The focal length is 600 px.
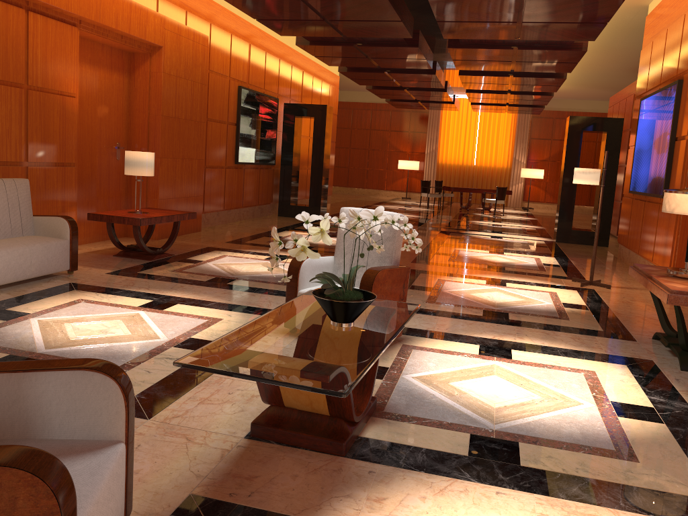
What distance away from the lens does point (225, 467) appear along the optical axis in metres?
2.53

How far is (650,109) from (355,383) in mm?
7977

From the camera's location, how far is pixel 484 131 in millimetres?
23068

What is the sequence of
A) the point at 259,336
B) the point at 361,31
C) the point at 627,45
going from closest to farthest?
the point at 259,336 < the point at 361,31 < the point at 627,45

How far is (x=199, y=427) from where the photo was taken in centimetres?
288

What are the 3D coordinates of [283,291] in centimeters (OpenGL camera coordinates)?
(-60, -57, -592)

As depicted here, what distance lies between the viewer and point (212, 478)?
244 centimetres

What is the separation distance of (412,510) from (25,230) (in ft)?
16.5

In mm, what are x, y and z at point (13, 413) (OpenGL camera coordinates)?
(-1067, -578, -1920)

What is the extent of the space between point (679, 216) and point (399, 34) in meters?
4.67

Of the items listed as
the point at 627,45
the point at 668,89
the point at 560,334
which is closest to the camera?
the point at 560,334

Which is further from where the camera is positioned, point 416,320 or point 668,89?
point 668,89

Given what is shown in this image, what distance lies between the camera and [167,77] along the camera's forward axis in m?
8.50

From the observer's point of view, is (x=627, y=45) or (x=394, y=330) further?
(x=627, y=45)

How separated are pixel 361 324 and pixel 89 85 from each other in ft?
20.3

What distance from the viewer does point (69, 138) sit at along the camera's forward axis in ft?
22.6

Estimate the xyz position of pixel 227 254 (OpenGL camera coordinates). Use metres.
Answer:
(-1.53, -0.27, -7.82)

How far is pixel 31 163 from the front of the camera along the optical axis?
639 centimetres

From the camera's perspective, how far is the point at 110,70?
807cm

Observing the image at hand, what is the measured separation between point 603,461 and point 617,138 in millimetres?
9944

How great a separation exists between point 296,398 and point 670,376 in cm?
281

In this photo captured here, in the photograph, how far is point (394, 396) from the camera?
3436mm
